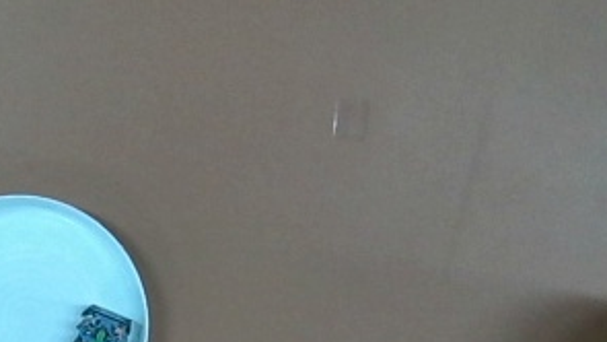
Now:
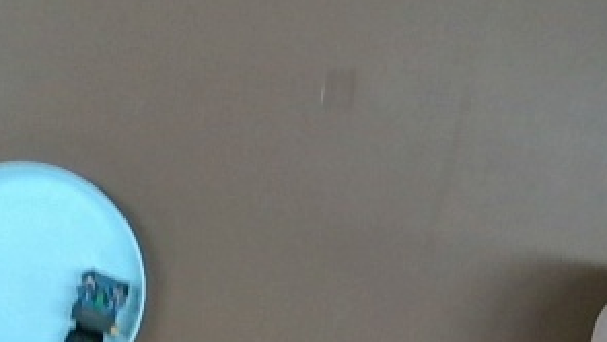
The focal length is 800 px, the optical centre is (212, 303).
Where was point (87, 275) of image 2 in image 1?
[87, 311]
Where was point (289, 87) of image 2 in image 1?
[299, 118]
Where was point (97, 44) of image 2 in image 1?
[101, 72]
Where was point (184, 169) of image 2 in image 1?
[190, 202]
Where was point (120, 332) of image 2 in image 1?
out of view
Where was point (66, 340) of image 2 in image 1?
out of view
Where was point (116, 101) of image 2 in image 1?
[120, 131]
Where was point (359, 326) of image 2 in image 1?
out of view
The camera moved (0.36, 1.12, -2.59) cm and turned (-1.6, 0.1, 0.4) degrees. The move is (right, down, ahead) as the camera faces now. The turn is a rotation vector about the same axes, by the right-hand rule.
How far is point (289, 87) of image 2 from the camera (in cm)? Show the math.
Same point in image 1: (299, 118)
Lens distortion: small
Corrected for the turn = (299, 118) rotated by (1.6, -0.1, -0.4) degrees = (297, 94)
Shift in x = 297 - 289 = 8 px, too small to triangulate
Estimated depth ≈ 59.9 cm
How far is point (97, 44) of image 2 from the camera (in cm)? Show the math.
Same point in image 1: (101, 72)
Lens distortion: small
Corrected for the turn = (101, 72) rotated by (1.6, -0.1, -0.4) degrees = (97, 48)
Shift in y = 48 - 44 = 4 px, too small to triangulate
Estimated depth ≈ 59.8 cm
